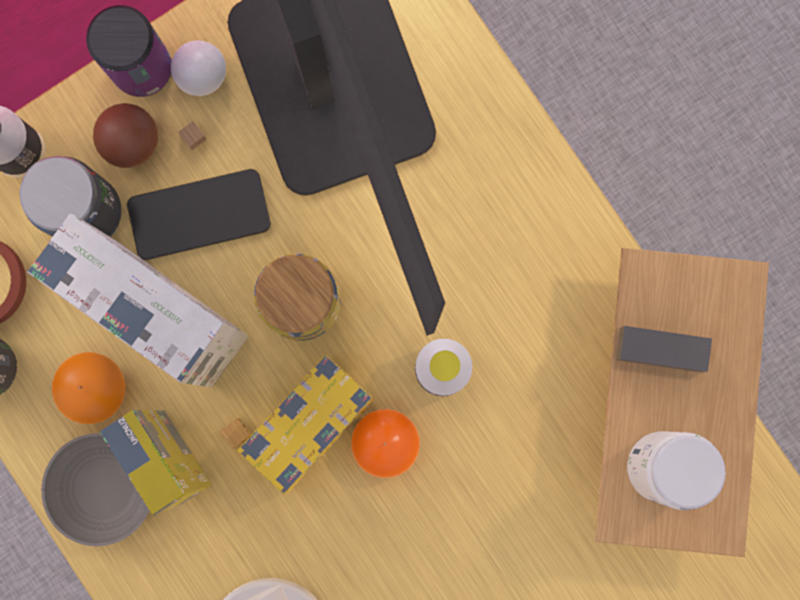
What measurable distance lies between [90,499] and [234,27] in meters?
0.514

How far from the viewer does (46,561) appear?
7.405 feet

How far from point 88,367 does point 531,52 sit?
1.130 m

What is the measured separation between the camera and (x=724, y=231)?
2297 millimetres

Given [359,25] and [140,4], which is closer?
[359,25]

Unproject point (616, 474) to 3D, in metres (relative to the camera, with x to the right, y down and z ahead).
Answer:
(0.207, 0.167, 1.375)

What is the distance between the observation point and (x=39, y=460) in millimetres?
1490

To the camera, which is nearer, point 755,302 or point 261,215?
point 755,302

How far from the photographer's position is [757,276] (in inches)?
54.72

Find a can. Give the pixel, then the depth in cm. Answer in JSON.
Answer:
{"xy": [129, 50], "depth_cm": 140.1}

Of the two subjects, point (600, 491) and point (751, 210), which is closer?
point (600, 491)

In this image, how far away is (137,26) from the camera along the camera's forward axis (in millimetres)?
1403

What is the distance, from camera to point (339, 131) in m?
1.507

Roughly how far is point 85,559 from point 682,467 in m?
0.628

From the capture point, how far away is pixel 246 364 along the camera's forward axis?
4.914 ft

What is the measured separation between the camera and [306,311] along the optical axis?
1.399 metres

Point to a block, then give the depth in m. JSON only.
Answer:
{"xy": [235, 433], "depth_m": 1.475}

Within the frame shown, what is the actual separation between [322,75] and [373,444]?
0.365 m

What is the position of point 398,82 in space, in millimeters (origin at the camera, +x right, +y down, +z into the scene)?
(-2, -228, 1511)
